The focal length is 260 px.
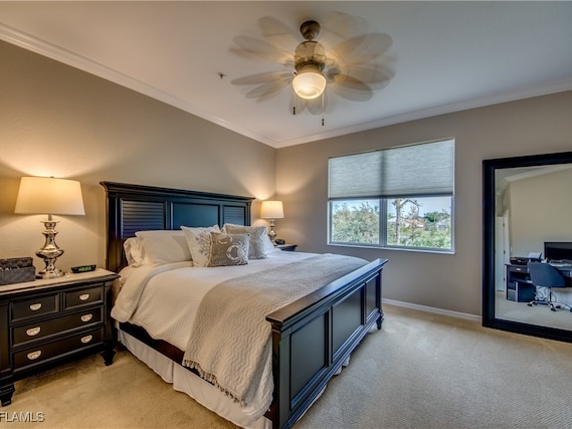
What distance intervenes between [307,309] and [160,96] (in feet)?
10.1

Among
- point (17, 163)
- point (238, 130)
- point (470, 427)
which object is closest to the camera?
point (470, 427)

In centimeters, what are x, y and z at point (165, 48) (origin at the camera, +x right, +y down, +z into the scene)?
(-106, -146, 234)

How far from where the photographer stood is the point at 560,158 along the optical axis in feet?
8.76

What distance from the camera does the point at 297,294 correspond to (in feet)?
5.63

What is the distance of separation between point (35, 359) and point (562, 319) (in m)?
4.88

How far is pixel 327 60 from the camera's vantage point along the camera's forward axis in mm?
2371

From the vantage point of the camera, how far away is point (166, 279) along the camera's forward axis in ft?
7.16

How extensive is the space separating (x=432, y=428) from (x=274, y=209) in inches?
133

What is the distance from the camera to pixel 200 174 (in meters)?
3.71

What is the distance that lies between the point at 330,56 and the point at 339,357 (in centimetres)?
258

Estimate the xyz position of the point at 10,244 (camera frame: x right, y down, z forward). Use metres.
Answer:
(-2.26, 0.25, 2.23)

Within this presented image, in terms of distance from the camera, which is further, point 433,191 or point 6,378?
point 433,191

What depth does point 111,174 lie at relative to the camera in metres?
2.82

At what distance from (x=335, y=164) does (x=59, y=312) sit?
384 centimetres

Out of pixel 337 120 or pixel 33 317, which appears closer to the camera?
pixel 33 317

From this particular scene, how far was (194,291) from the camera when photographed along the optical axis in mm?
1895

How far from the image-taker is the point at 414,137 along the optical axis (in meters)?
3.59

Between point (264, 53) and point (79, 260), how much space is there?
2625 mm

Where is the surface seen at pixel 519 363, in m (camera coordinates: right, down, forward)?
(2.11, 1.34, 2.25)

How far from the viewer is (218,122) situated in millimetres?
3917

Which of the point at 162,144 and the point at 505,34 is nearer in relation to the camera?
the point at 505,34

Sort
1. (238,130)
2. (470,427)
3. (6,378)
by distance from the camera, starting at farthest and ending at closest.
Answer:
(238,130) > (6,378) > (470,427)
